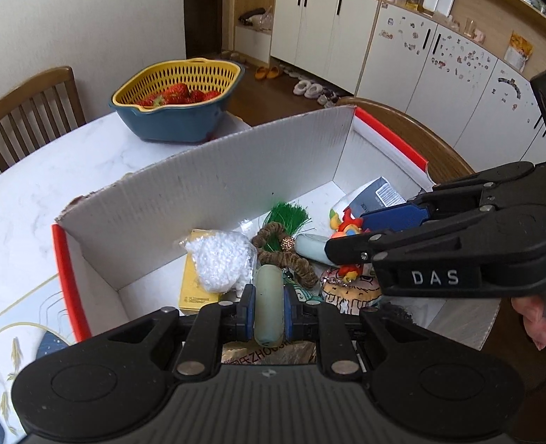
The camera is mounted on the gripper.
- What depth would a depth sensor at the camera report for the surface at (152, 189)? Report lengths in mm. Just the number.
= 168
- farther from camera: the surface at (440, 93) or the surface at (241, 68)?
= surface at (440, 93)
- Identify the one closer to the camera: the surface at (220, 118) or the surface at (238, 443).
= surface at (238, 443)
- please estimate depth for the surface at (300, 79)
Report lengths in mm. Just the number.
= 2147
